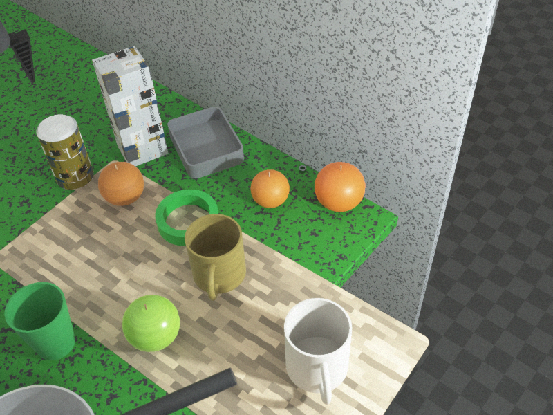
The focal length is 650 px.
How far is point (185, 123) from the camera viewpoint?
122.6cm

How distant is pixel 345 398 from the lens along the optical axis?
0.87 metres

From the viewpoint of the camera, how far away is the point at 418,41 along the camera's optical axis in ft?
3.40

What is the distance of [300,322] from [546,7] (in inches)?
88.44

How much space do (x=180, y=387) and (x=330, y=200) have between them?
1.213 ft

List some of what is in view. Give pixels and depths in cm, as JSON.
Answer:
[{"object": "mug", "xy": [317, 337], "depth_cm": 93.0}, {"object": "can", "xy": [65, 151], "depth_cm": 107.2}, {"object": "tray", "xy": [205, 142], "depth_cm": 120.8}]

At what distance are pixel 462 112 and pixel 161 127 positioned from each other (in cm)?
51.1

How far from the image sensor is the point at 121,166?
1079 mm

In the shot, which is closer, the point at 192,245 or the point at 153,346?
the point at 153,346

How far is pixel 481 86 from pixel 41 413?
1925 mm

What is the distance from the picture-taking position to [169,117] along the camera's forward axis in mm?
1262

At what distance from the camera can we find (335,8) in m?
1.11

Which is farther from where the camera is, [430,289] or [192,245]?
[430,289]

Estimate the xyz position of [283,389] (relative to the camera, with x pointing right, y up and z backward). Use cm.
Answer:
(1.0, -24.5, -88.4)

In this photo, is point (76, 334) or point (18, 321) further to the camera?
point (76, 334)

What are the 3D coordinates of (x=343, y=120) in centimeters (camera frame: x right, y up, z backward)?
(13.1, 16.9, -127.2)

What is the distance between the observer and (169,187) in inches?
44.88

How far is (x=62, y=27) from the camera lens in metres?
1.82
